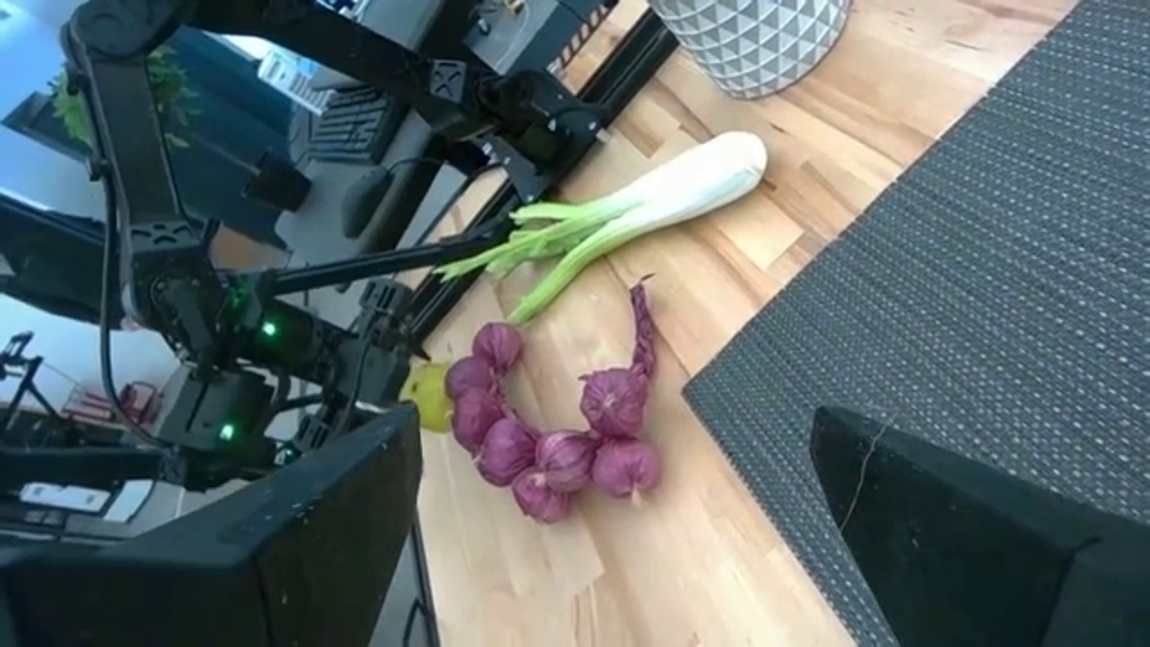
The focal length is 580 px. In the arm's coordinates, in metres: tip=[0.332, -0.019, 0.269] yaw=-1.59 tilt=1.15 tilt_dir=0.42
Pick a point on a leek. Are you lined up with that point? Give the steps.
Leek: at (712, 173)
Going straight down, the gripper lands at: (999, 613)
Offset right in the image ≈ -0.070 m
Offset up in the image ≈ 0.319 m
Image right, in the arm's axes = (cos(yaw), sin(yaw)) = (cos(-1.59), sin(-1.59)) = (-0.019, -1.000)
Image up, in the arm's axes = (-sin(yaw), cos(yaw)) = (1.000, -0.019)
Move = offset right · image right + offset up · image up = -0.070 · (-0.019, -1.000) + 0.319 · (1.000, -0.019) = (0.320, 0.064) m
Goal = tip + move = (0.332, -0.019) + (0.320, 0.064) = (0.652, 0.045) m
Distance to move = √(0.320² + 0.064²) = 0.326 m
Lined up (within 0.02 m)? 0.326 ≥ 0.02, so no
